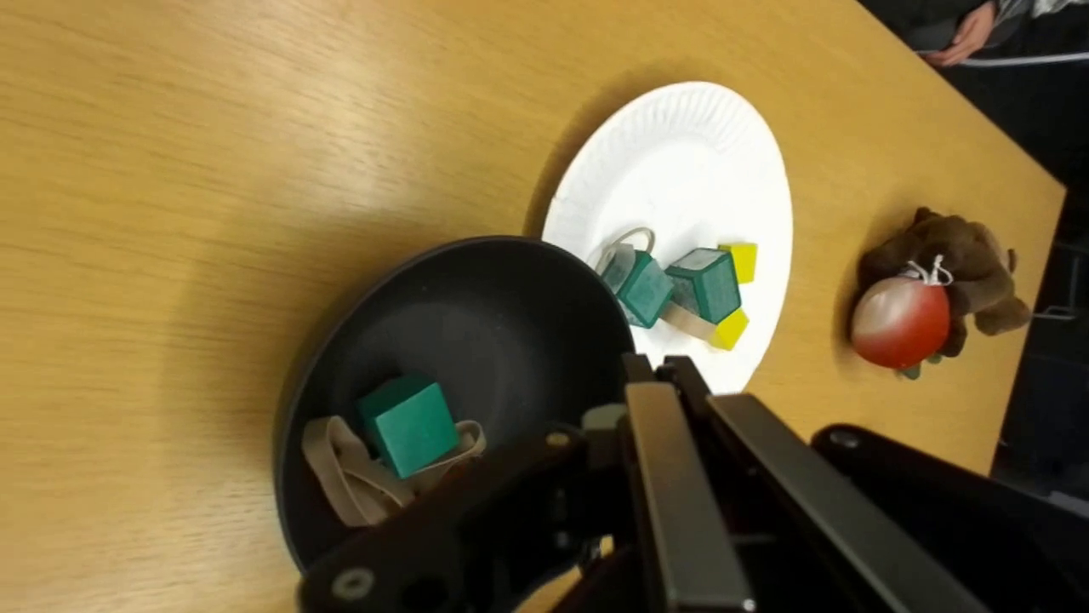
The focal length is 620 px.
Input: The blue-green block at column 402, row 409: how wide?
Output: 3.3 cm
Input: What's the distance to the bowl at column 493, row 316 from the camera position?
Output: 30.9 cm
